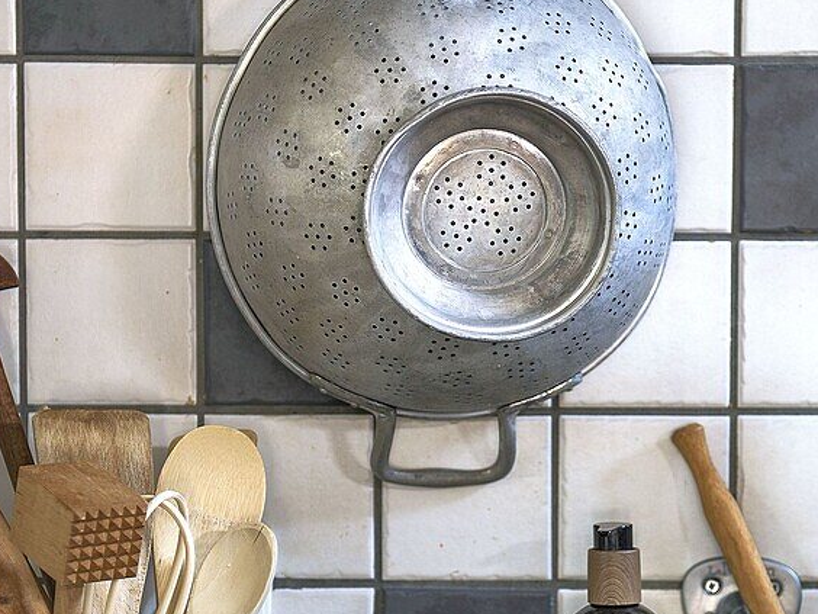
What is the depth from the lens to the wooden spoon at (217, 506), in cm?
102.5
